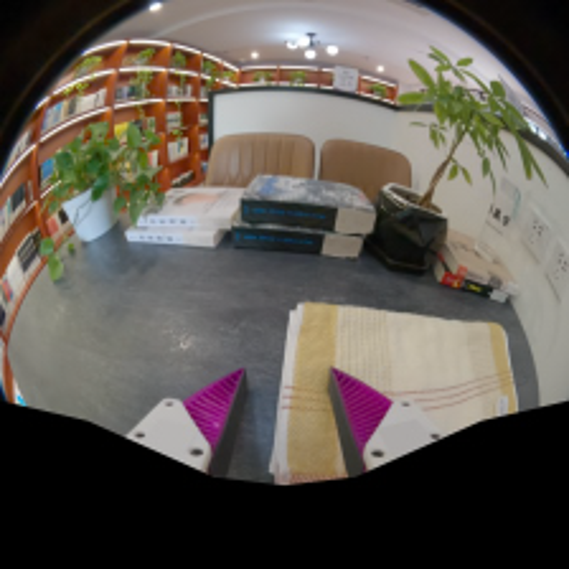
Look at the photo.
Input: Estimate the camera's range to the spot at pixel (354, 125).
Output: about 1.026 meters
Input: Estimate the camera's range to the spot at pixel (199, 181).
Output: about 2.958 meters
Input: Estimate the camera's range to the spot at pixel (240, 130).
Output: about 1.117 meters
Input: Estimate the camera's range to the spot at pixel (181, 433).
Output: about 0.071 meters
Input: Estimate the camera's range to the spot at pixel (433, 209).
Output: about 0.310 meters
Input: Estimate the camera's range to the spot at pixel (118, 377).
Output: about 0.174 meters
